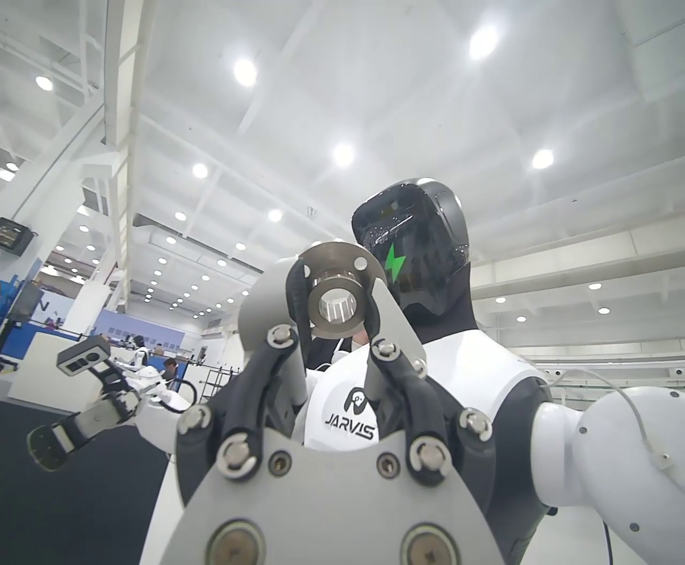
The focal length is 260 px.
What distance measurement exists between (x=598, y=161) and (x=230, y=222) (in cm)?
743.1

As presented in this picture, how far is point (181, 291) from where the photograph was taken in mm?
7423

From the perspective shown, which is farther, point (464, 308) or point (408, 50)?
point (408, 50)

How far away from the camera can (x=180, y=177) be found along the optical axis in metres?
5.436

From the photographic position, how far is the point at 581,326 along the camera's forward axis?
6.026 meters

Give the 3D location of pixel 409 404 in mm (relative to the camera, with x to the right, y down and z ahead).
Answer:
(22, 34, 73)

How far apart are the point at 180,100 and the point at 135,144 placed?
163.9 cm

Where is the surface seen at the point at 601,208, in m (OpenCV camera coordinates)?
(5.036, -1.452, 4.442)

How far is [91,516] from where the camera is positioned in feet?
2.556

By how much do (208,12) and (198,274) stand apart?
241.65 inches

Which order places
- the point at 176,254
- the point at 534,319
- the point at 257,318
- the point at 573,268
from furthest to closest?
the point at 176,254, the point at 534,319, the point at 573,268, the point at 257,318

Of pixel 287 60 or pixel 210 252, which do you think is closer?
pixel 287 60

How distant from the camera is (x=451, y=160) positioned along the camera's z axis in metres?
4.349

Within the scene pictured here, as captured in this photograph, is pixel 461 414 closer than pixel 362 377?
Yes

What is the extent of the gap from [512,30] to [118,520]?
535.5 cm

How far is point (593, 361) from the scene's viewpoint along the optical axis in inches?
228.89

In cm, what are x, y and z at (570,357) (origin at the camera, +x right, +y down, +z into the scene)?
(590.5, 179.4, 602.3)

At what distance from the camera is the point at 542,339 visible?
21.380 feet

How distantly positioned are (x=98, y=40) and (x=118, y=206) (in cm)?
324.6

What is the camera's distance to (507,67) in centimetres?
314.4

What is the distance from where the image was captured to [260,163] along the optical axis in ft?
16.033

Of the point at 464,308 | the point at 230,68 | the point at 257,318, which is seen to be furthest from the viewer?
the point at 230,68

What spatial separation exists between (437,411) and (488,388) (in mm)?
223
